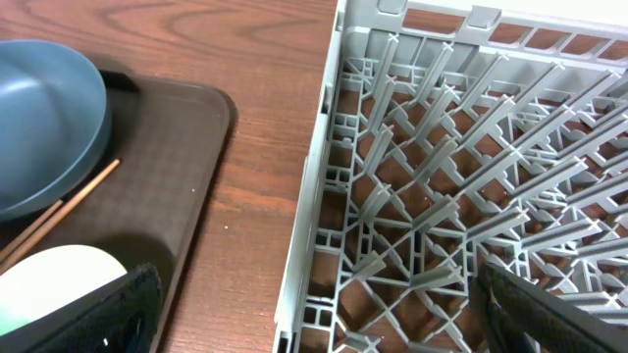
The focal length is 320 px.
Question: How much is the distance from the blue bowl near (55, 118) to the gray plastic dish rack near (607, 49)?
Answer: 61.6 cm

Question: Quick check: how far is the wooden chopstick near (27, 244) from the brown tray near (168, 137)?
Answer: 16.0 cm

